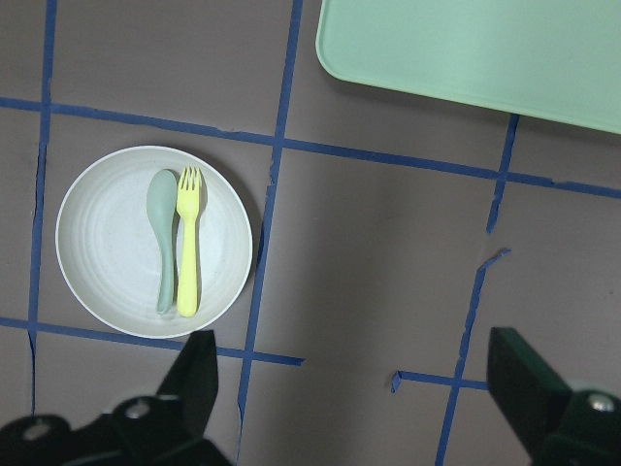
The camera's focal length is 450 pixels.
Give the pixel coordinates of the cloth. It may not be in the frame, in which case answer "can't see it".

can't see it

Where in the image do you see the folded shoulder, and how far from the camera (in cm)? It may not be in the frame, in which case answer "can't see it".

can't see it

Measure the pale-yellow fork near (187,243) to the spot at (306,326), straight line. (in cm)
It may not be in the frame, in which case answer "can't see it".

15.8

